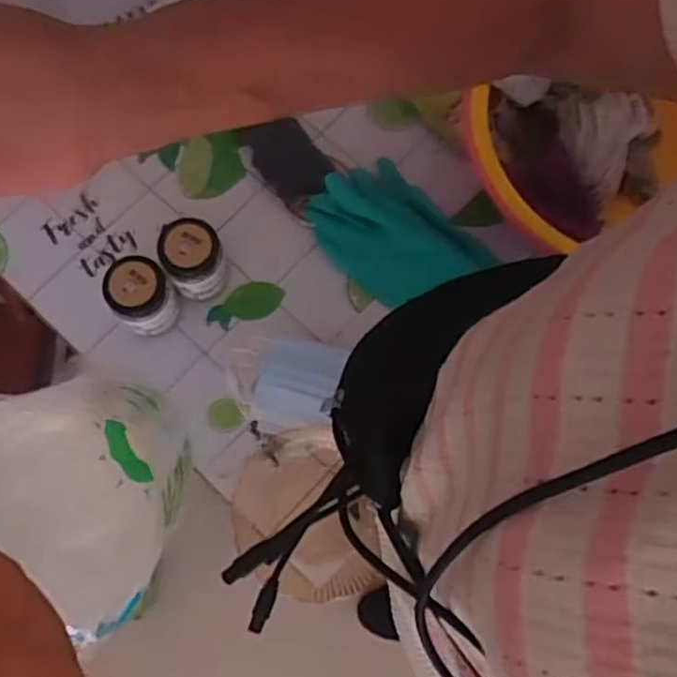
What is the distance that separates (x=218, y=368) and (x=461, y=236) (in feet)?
1.027

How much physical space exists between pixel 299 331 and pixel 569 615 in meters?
0.580

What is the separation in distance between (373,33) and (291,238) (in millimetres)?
560

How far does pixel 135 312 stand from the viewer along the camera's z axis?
0.734 metres

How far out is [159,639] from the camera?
1.291 metres

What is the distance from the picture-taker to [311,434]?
755mm

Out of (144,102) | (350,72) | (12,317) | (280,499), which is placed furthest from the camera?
(12,317)

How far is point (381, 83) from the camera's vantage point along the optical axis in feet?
1.010

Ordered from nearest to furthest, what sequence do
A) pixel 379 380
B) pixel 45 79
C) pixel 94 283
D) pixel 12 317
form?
pixel 45 79
pixel 379 380
pixel 94 283
pixel 12 317

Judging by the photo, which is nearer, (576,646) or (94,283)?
(576,646)

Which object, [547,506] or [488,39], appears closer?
[547,506]

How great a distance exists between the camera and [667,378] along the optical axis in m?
0.243

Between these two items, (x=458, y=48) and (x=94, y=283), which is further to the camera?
(x=94, y=283)

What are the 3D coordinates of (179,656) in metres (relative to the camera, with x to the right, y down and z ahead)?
(-0.293, 0.586, 1.297)

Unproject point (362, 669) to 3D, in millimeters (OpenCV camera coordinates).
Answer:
(47, 655, 1393)

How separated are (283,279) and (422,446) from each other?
0.451 m

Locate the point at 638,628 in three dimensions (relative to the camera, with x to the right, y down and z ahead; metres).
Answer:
(0.093, 0.090, 0.219)

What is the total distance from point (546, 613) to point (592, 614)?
1.8cm

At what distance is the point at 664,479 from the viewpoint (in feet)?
0.753

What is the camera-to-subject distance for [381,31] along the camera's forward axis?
0.934ft

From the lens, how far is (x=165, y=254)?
75.1cm

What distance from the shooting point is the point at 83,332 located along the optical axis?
2.619 feet

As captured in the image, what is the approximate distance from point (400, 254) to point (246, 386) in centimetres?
22.8
